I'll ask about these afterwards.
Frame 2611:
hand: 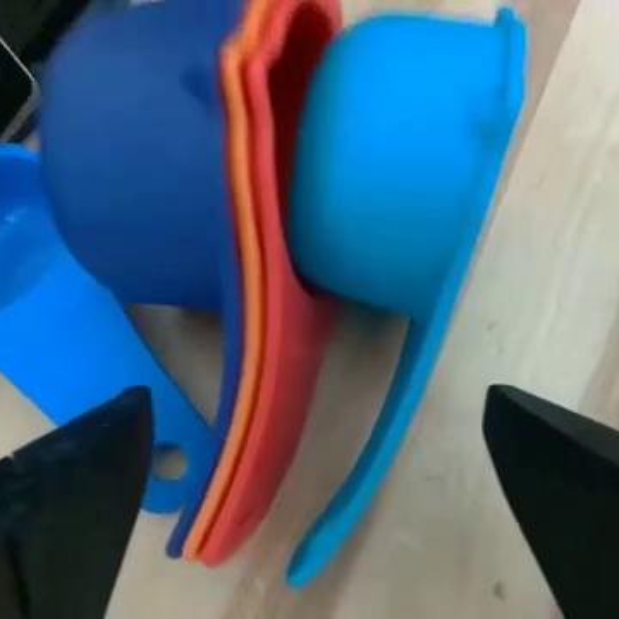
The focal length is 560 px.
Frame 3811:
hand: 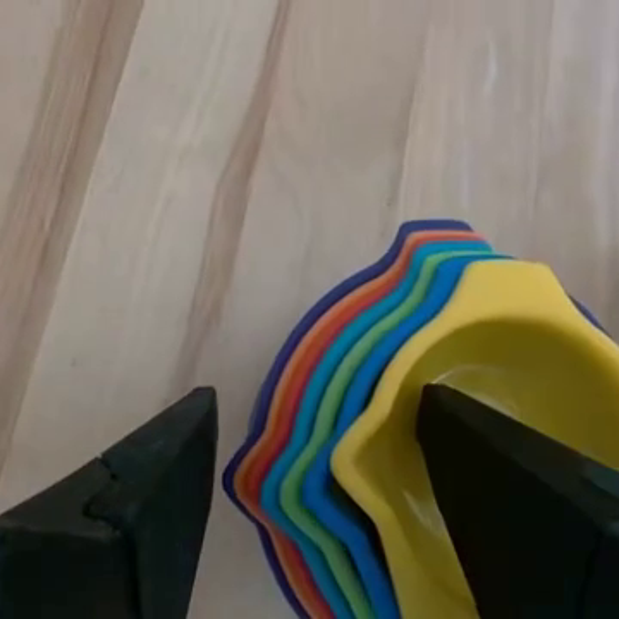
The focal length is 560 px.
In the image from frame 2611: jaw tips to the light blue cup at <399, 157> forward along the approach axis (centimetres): 1.9
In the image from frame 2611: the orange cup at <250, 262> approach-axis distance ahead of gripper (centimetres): 1.5
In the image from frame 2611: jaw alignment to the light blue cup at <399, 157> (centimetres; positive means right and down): (1.7, -4.6)
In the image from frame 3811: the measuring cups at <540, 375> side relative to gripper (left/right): right
